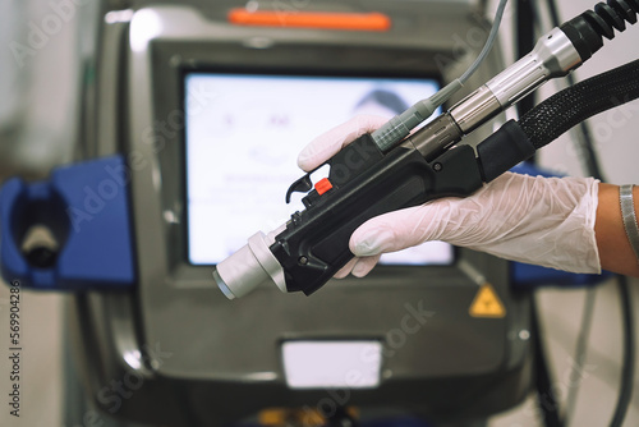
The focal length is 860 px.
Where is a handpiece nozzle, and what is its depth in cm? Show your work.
Position in the image: (249, 267)
Opposite edges: (217, 287), (276, 232)
Span in the image = sqrt((276 - 217)^2 + (287 - 232)^2) = 81 px
Real span: about 4.9 cm
Distance from the camera = focal length * real span / span in the image = 860 * 4.9 / 81 = 52.0 cm
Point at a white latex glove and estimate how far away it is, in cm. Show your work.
Position in the image: (479, 216)
Opposite edges: (298, 163), (592, 232)
Span in the image = sqrt((592 - 298)^2 + (232 - 163)^2) = 302 px
Real span: about 20.3 cm
Distance from the camera = focal length * real span / span in the image = 860 * 20.3 / 302 = 57.8 cm
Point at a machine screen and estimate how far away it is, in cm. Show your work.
Position in the image: (269, 150)
Opposite edges: (187, 183), (437, 86)
Span in the image = sqrt((437 - 187)^2 + (183 - 86)^2) = 268 px
Real span: about 25.3 cm
Distance from the camera = focal length * real span / span in the image = 860 * 25.3 / 268 = 81.2 cm
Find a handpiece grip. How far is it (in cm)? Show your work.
Position in the image: (364, 202)
Opposite edges: (280, 261), (472, 148)
Span in the image = sqrt((472 - 280)^2 + (261 - 148)^2) = 223 px
Real span: about 13.9 cm
Distance from the camera = focal length * real span / span in the image = 860 * 13.9 / 223 = 53.6 cm
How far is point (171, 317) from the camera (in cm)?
78.9
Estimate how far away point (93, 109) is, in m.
0.813
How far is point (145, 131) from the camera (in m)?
0.803
